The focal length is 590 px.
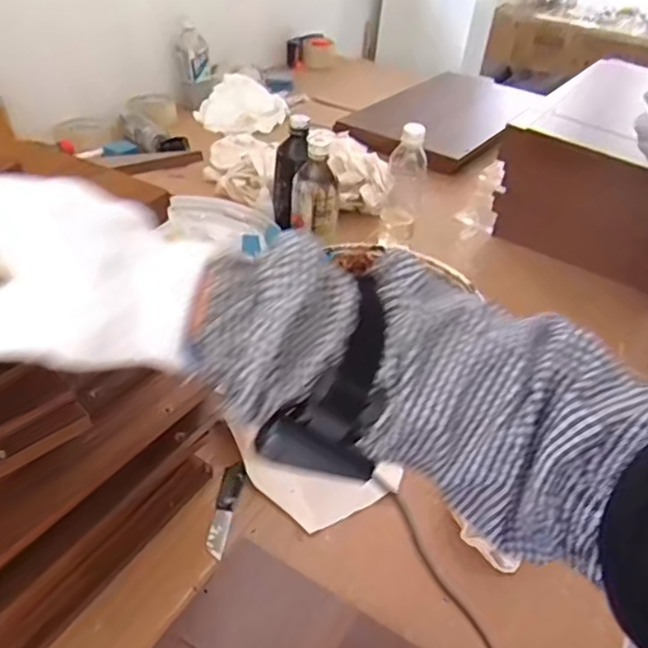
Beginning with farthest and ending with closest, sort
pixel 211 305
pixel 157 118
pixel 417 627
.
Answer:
pixel 157 118 > pixel 417 627 > pixel 211 305

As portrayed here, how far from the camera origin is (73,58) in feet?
4.489

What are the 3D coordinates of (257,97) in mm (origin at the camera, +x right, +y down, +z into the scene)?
(-165, -559, 1505)

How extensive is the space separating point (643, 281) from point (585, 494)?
0.844 metres

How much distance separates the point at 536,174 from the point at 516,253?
0.496ft

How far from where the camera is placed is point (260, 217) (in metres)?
0.988

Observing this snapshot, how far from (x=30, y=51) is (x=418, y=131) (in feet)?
3.048

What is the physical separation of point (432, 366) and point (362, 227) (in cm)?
85.1

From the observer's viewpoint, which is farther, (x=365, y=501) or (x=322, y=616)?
(x=365, y=501)

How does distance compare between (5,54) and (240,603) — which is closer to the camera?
(240,603)

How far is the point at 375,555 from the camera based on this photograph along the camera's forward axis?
0.579 meters

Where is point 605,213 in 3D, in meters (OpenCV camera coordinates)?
(0.448, -0.175, 0.946)

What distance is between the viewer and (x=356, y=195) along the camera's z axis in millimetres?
1076

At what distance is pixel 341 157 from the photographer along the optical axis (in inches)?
42.65

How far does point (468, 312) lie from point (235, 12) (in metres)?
1.633

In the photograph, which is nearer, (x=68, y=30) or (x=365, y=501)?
(x=365, y=501)

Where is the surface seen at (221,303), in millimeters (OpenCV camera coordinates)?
(-49, -9, 282)

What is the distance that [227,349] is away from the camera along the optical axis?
11.22 inches

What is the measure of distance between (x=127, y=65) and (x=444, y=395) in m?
1.415

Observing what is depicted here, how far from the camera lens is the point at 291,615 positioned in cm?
48.7

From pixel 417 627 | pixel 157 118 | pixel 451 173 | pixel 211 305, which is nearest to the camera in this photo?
pixel 211 305

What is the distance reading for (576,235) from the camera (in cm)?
99.8

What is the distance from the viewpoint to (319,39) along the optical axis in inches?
72.88
